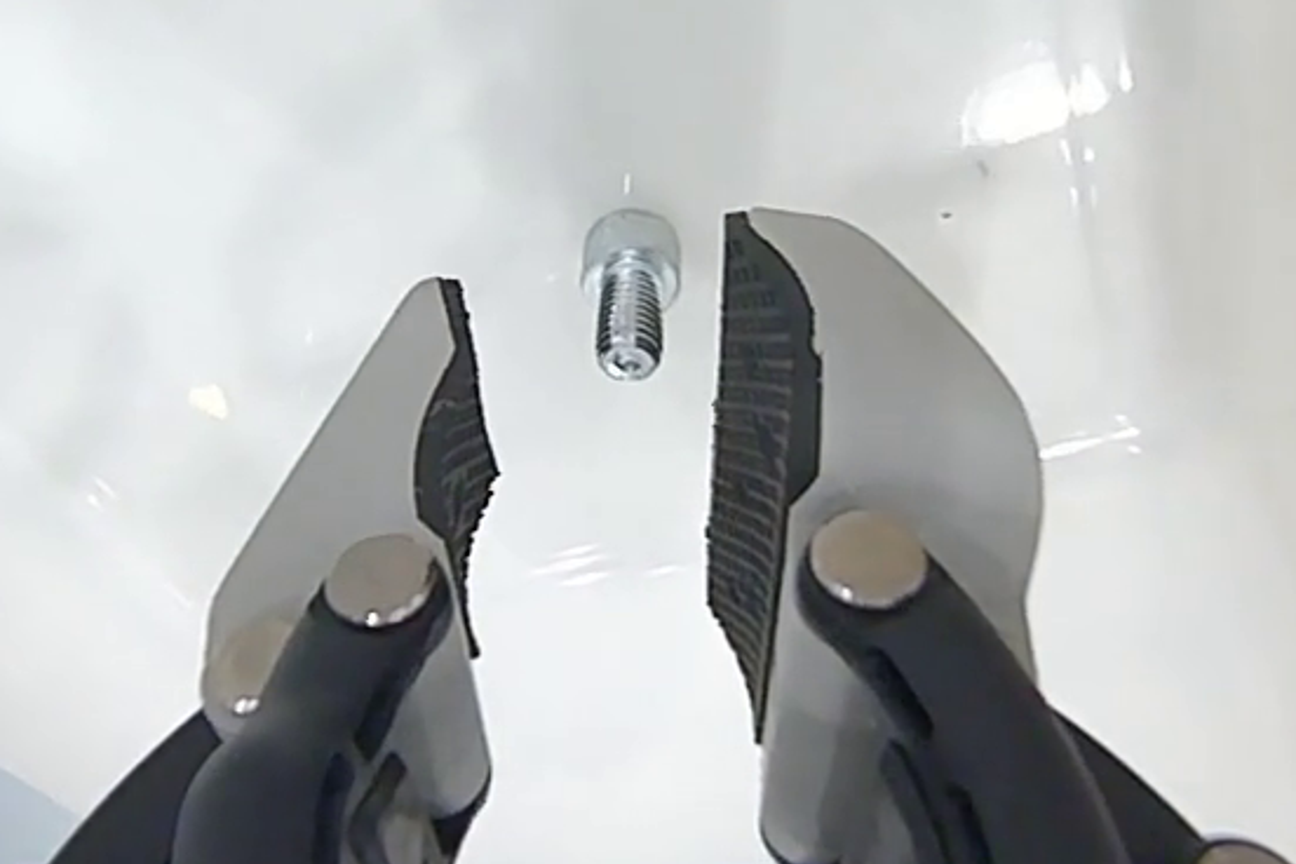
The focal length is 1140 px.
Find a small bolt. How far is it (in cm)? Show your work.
Position in the image: (630, 250)
Endpoints: (631, 210), (631, 381)
Apparent size = 381 - 210 = 171 px
Real size: about 2.1 cm
Depth = focal length * real size / apparent size = 1140 * 2.1 / 171 = 14.0 cm
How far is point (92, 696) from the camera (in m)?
0.222
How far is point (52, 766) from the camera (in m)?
0.240
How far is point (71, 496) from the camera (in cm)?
18.1
